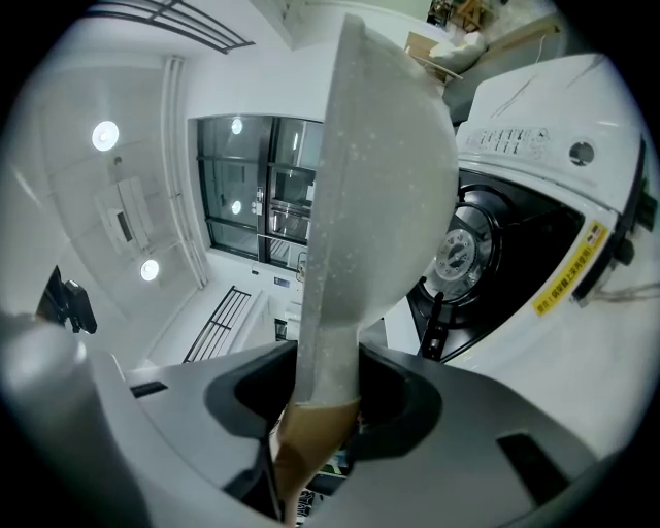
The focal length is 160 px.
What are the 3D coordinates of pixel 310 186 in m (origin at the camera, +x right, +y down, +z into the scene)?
(-0.306, -1.537, 2.741)

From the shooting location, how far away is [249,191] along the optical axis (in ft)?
9.812

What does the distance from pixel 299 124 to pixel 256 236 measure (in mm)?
2695

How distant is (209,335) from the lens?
3.392m

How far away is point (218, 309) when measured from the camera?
388.9 cm

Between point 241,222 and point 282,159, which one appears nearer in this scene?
point 282,159

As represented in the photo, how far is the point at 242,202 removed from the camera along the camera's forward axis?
125.48 inches

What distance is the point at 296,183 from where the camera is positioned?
2741 millimetres

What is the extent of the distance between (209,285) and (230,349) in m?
2.446

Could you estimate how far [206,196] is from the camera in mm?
3170

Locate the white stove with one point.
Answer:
(547, 155)

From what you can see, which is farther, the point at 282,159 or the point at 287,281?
the point at 287,281

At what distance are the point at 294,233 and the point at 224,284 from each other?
10.317 ft

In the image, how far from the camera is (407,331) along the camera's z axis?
31.6 cm

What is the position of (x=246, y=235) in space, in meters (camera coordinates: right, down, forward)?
(-2.092, -0.830, 3.771)

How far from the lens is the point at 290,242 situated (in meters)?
3.580

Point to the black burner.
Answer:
(458, 254)

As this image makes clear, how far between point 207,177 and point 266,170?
171.2 centimetres

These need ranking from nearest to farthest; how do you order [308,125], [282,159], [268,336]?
[308,125], [282,159], [268,336]
